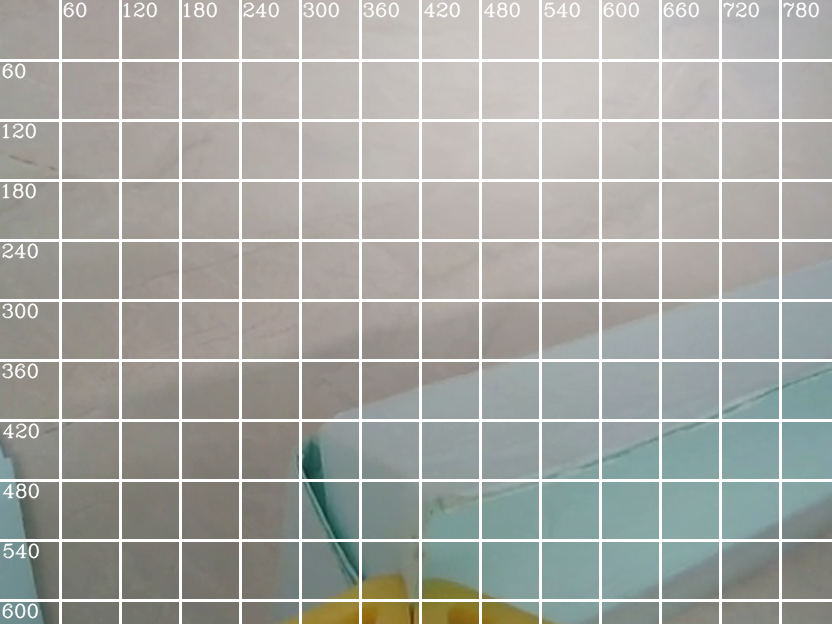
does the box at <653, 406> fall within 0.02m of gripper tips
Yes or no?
no

